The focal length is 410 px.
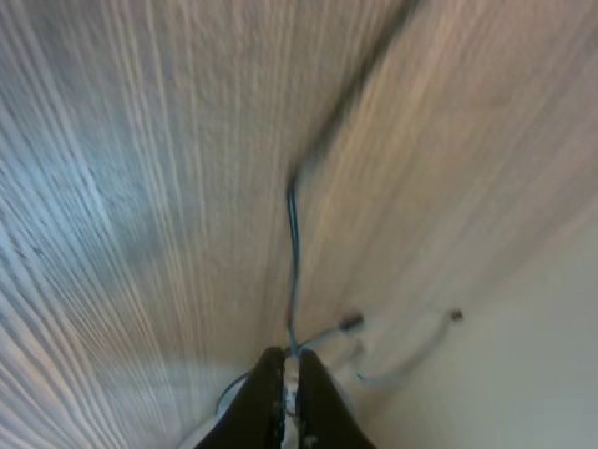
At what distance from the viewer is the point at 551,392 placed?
550 mm

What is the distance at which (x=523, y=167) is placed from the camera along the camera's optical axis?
0.274 meters

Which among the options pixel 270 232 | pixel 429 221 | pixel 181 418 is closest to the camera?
pixel 270 232

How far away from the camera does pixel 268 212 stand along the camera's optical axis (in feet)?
0.611

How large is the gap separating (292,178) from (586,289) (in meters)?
0.466

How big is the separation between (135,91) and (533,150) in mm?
247

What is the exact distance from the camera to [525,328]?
0.562 m

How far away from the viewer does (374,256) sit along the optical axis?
0.909ft

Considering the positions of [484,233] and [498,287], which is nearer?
[484,233]

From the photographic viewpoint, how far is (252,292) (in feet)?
0.784

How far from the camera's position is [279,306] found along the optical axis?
269mm

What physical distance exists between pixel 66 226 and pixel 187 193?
4.3 cm

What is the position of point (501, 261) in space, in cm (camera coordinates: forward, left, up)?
(43.0, -21.6, -3.9)

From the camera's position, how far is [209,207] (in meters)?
0.167

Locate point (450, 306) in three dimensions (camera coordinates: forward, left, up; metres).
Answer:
(0.481, -0.180, -0.097)

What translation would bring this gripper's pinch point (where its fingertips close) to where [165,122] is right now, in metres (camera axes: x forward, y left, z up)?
(0.032, 0.041, 0.066)

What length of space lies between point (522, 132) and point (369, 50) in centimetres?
14.3

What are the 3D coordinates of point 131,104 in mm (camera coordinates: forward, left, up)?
(118, 49, 35)

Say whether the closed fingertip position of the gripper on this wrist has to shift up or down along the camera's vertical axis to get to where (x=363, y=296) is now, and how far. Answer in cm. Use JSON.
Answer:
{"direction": "down", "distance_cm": 2.3}

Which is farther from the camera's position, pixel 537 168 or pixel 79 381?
pixel 537 168

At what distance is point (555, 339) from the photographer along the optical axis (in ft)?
1.726

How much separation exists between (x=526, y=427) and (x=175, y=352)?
0.587 meters

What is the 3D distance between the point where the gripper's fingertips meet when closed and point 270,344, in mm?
232

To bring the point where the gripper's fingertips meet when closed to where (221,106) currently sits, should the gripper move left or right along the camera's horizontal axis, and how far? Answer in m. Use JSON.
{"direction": "left", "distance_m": 0.024}

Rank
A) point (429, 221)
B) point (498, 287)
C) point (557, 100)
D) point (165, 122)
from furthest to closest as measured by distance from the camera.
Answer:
point (498, 287), point (429, 221), point (557, 100), point (165, 122)

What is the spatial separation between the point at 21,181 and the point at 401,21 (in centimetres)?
13.3
